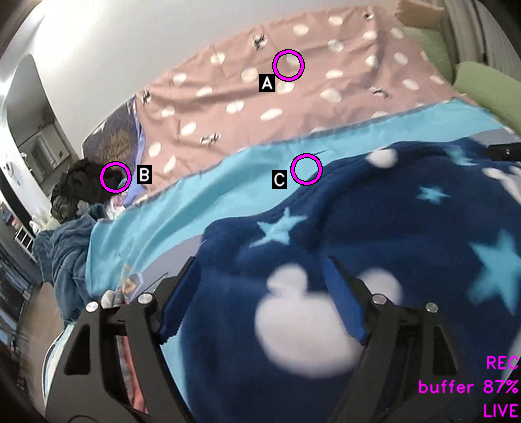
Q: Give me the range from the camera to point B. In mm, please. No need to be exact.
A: 730 mm
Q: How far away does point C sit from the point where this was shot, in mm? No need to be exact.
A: 433 mm
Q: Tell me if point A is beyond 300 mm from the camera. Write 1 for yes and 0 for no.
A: 1
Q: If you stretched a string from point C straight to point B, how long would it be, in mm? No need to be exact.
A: 818 mm
